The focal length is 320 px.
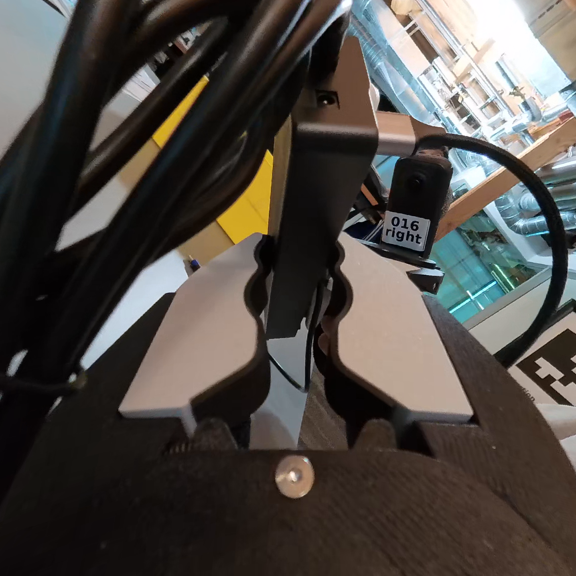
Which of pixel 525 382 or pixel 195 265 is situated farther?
pixel 525 382

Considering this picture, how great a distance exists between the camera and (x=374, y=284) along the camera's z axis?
0.315ft

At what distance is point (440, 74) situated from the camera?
3936mm

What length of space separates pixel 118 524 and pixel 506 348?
1133 millimetres

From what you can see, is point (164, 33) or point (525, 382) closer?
point (164, 33)

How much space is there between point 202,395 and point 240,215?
36.6cm

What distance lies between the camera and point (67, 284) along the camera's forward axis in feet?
0.174

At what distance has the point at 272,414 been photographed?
26.1 cm

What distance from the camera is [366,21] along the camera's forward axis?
4.127m

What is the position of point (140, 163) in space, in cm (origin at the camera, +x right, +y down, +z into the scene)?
(-15.6, -13.4, 33.8)

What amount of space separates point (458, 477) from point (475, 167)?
4540 millimetres

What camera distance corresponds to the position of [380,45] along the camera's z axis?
4.245 m

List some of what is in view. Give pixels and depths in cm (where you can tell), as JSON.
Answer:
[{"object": "braided cable", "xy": [553, 216]}, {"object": "silver plug", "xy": [394, 134], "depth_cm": 8.6}, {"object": "long black USB hub", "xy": [315, 183], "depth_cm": 8.0}]

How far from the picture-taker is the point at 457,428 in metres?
0.063

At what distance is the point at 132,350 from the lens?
79 millimetres

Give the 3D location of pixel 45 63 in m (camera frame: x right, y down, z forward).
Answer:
(-0.229, -0.214, 0.294)

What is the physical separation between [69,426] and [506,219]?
4761 millimetres

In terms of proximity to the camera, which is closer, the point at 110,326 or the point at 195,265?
the point at 110,326
